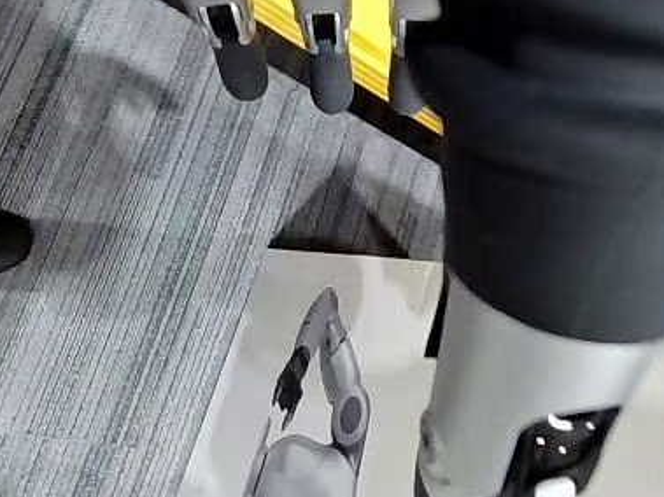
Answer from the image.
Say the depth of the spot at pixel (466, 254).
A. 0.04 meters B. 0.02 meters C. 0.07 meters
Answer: C. 0.07 meters
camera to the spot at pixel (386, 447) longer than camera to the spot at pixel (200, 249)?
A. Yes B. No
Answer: B. No
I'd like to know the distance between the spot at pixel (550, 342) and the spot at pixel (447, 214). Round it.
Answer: 0.02 meters
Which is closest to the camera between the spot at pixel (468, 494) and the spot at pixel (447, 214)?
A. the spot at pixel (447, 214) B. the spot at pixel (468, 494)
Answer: A. the spot at pixel (447, 214)
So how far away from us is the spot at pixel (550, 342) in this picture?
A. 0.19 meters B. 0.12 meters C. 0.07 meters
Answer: C. 0.07 meters
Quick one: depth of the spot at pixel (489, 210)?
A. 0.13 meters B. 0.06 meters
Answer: B. 0.06 meters
